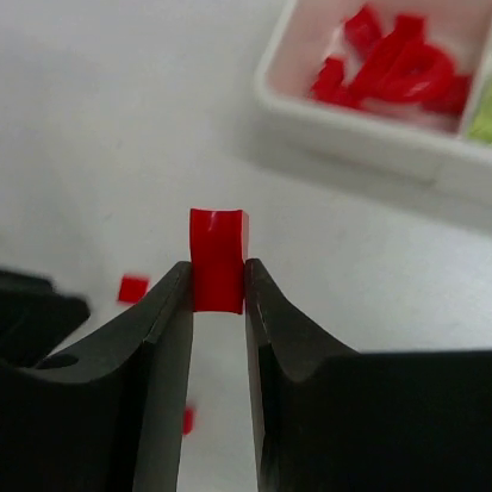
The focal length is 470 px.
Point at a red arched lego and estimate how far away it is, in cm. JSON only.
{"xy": [218, 232], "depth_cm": 14.8}
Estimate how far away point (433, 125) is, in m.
0.237
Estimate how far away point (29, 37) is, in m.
0.329
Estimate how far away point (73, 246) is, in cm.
27.6
